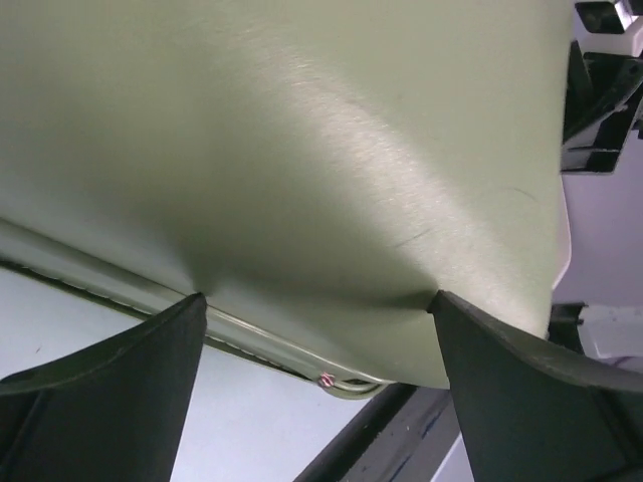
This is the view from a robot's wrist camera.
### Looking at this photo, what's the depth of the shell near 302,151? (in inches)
about 4.9 inches

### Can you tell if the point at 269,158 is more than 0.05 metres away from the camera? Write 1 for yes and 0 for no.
1

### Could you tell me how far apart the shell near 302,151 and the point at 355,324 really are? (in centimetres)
about 7.0 centimetres

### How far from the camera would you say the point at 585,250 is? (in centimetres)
about 82.4 centimetres

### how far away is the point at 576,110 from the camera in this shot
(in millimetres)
about 392 millimetres

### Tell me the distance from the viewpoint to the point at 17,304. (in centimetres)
about 22.5 centimetres

